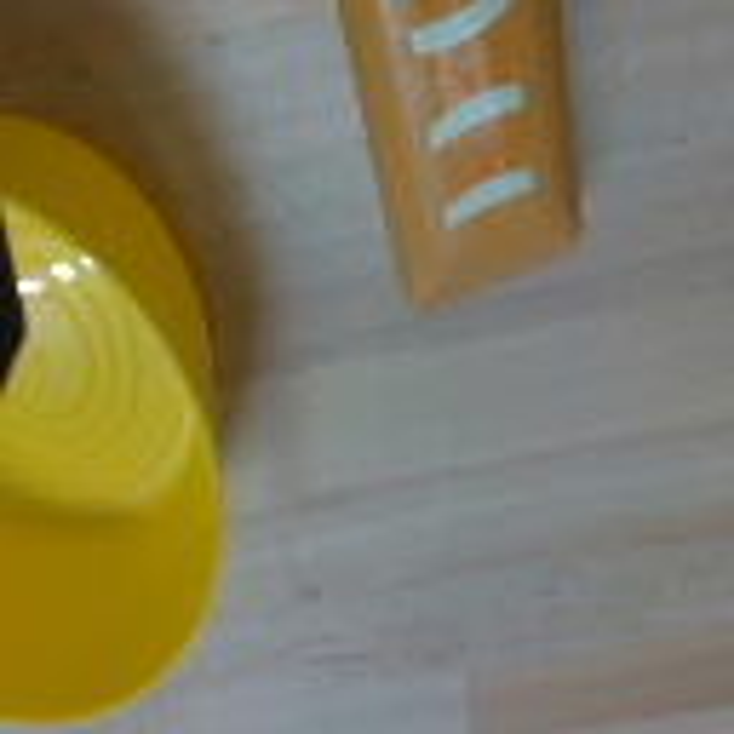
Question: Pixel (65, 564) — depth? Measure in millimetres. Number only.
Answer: 219

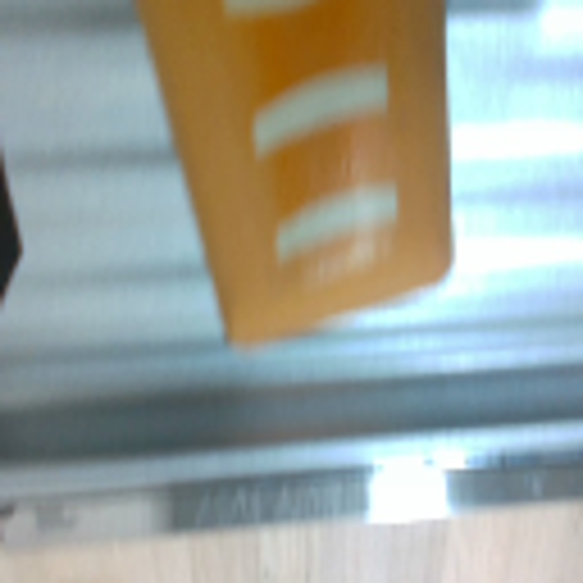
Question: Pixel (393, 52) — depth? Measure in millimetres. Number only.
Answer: 93

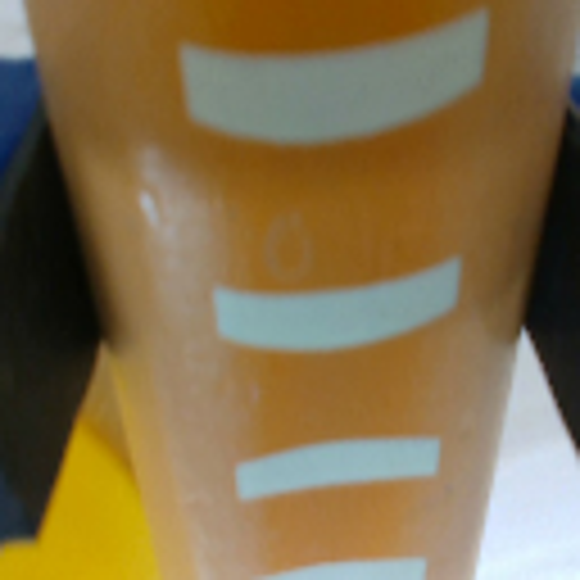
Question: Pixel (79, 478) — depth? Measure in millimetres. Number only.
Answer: 114

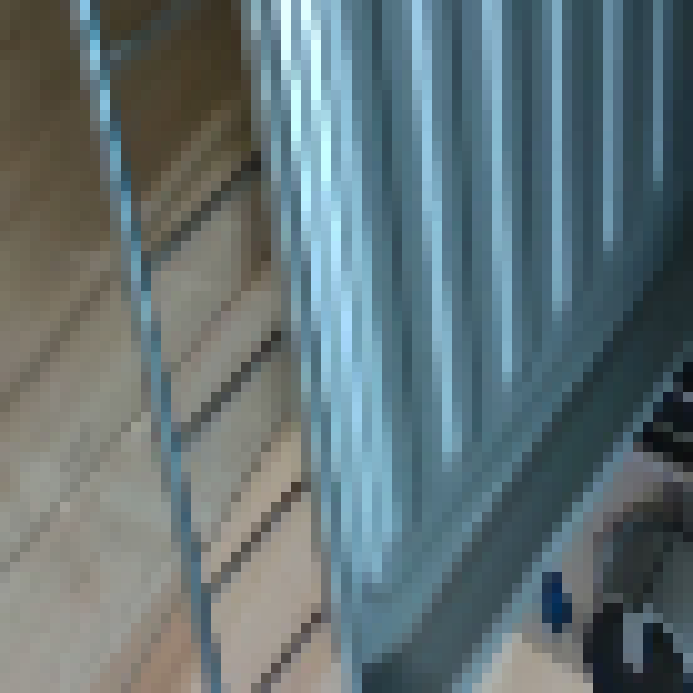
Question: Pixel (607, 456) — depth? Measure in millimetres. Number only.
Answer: 283

